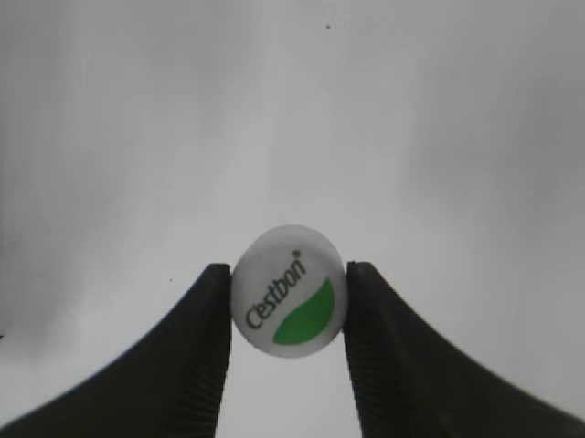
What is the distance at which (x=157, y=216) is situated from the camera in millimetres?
195

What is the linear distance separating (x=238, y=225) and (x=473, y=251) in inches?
3.85

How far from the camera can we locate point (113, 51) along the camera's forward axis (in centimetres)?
18.7

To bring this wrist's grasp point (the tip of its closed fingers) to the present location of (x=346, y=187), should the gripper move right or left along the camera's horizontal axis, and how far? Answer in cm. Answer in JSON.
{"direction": "right", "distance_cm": 2.3}

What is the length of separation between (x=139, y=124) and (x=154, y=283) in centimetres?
7.0

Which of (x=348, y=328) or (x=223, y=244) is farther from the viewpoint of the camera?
(x=223, y=244)

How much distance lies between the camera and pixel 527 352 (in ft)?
0.61

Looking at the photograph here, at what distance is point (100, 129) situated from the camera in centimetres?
19.2

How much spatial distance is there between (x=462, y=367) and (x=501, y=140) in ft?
0.42

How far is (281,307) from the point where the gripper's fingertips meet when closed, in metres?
0.01

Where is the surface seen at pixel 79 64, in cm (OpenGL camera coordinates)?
(-9.0, 5.8, -18.9)

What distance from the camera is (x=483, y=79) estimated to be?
174mm

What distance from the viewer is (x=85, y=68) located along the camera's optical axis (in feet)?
0.62

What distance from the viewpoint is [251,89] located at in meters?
0.18

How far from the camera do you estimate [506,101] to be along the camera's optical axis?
0.572ft

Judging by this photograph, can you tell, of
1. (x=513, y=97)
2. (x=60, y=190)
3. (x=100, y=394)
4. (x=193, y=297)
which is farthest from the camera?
(x=60, y=190)

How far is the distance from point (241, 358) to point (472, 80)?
0.15m

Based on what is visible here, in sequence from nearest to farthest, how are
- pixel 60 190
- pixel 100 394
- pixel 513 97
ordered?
pixel 100 394 < pixel 513 97 < pixel 60 190

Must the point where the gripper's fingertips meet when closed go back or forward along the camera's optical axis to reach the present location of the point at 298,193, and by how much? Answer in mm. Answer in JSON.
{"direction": "forward", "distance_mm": 66}

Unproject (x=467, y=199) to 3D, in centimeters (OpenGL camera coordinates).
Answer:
(6.9, 0.1, -18.1)

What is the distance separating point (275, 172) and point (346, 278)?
82 mm

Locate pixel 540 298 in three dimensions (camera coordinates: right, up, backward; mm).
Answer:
(100, -39, -183)

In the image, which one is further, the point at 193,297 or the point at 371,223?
the point at 371,223

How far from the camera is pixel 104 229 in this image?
198 millimetres

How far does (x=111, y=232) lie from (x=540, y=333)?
18.6cm

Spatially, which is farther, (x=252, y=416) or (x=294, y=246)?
(x=252, y=416)

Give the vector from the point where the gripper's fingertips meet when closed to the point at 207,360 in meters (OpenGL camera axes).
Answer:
(-0.016, -0.006, 0.033)
